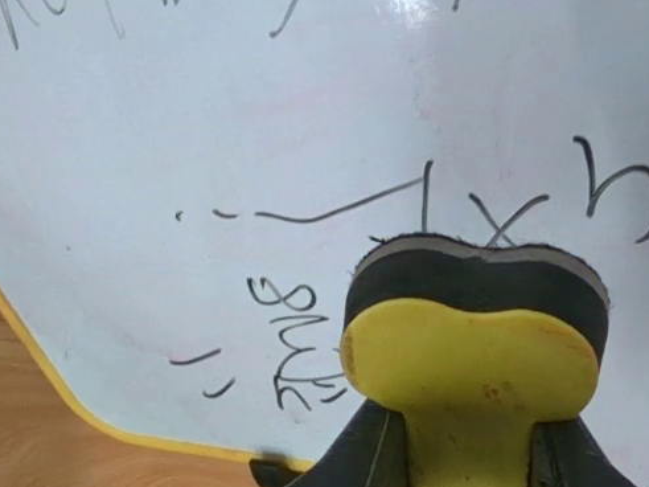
Depth of the point at (x=369, y=181) from the viewer, in inches?
=> 9.5
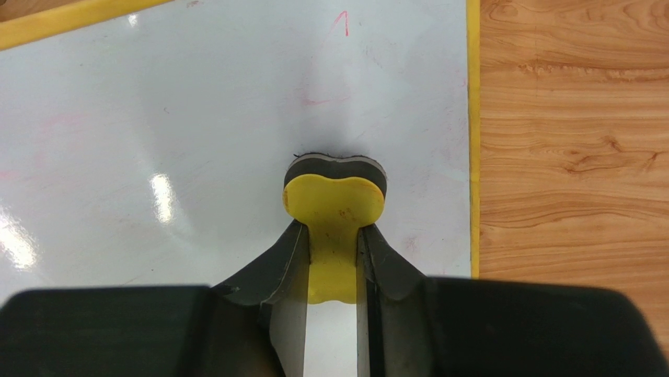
Depth of the point at (x=245, y=318) from the viewer, in inches?
=> 1.9
